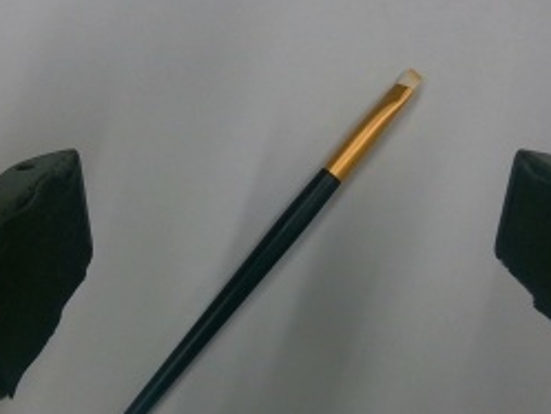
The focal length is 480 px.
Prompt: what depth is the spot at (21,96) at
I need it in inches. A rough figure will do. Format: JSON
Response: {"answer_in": 6}

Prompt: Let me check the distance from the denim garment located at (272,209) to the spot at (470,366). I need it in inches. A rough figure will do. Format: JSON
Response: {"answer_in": null}

